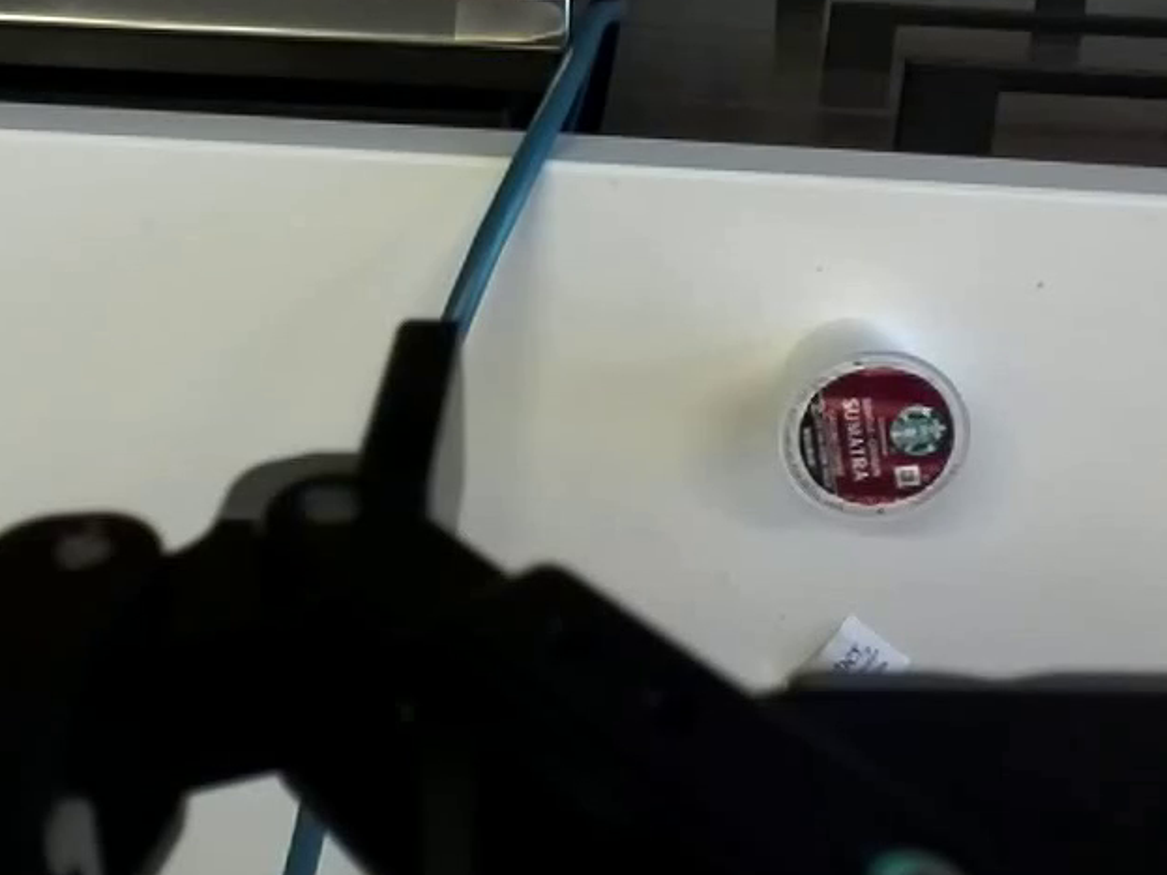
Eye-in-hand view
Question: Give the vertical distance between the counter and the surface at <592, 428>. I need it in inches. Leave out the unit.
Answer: 0.0

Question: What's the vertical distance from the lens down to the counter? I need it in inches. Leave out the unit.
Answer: 15.3

